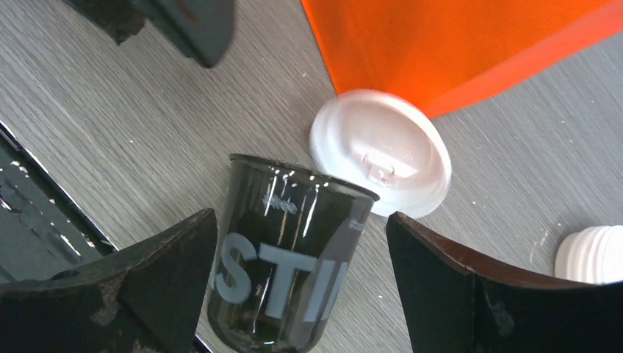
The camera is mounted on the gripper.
if the hand moves 2.4 cm straight ahead, does it still fall short of the white lid near (377, 146)
Answer in JSON. Answer: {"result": true}
How far is the cup near (297, 212) from where the picture was taken (cm)? Roughly is fine. Answer in JSON. Answer: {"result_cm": 13}
